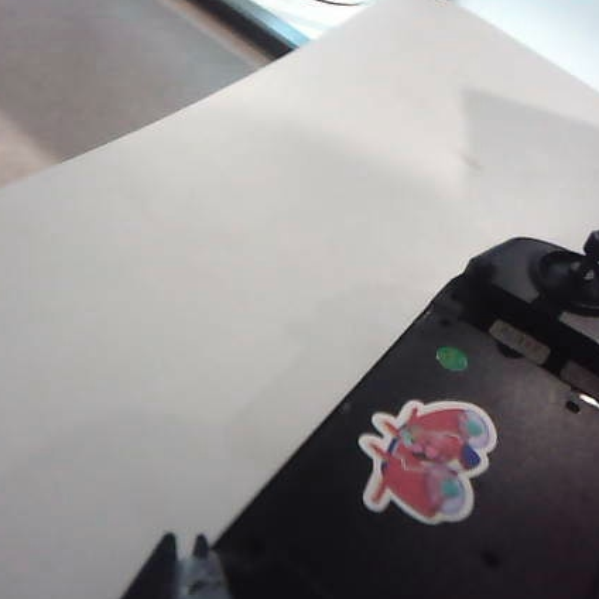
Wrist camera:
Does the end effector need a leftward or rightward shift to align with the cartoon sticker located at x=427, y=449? right
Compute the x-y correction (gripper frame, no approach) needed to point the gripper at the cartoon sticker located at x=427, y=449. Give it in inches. 2.4 in right and 1.8 in down
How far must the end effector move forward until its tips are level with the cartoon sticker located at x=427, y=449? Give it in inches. 3.0 in
